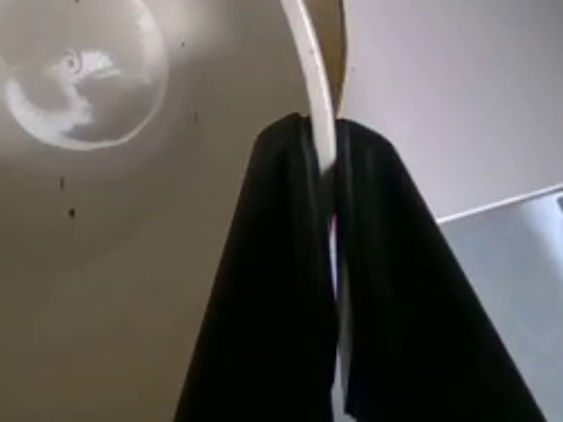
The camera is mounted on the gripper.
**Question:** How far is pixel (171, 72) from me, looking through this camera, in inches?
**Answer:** Approximately 7.4in.

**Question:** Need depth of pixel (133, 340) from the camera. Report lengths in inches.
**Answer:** Approximately 7.1in.

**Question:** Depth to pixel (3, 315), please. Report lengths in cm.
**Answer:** Approximately 19.0cm.

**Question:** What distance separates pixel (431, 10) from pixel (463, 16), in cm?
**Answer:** Approximately 0.9cm.

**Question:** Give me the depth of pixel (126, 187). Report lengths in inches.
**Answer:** Approximately 7.8in.

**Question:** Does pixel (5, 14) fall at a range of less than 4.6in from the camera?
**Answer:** No.

